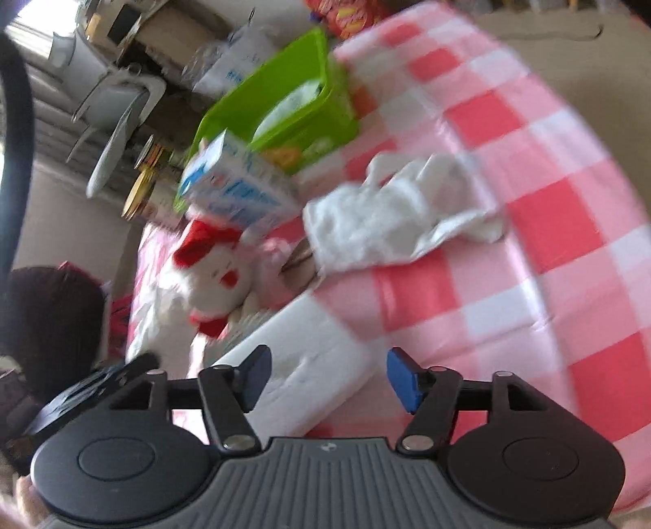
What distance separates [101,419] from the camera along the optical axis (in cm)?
5.2

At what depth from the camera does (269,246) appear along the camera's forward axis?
0.306 meters

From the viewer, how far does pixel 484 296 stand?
6.65 inches

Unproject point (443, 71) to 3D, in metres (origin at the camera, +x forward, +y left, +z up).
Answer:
(0.237, -0.118, 0.216)

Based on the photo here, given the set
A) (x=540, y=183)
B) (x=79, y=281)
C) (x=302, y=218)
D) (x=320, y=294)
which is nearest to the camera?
(x=540, y=183)

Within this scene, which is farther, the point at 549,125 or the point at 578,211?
the point at 549,125

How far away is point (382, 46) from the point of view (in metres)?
0.309

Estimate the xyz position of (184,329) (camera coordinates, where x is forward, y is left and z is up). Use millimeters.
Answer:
(245, 126, -41)

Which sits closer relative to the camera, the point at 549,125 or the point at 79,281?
the point at 549,125

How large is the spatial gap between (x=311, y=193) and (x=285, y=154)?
1.99 inches

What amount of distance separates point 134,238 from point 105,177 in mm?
813

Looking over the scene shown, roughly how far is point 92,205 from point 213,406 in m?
1.974

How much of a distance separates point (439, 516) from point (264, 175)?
0.882 feet

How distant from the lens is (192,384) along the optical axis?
0.280ft

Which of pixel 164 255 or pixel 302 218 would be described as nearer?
pixel 302 218

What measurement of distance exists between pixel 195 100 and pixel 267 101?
115.2 centimetres

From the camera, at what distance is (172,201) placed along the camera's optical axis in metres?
0.447

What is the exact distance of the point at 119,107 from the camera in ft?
3.114

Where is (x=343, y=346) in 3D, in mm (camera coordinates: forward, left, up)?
(163, -8, -35)

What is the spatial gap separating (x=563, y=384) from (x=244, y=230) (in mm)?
302

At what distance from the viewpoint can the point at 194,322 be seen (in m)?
0.257

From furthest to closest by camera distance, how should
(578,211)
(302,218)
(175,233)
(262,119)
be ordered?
(175,233) > (262,119) > (302,218) > (578,211)

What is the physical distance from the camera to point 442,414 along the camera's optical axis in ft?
0.217
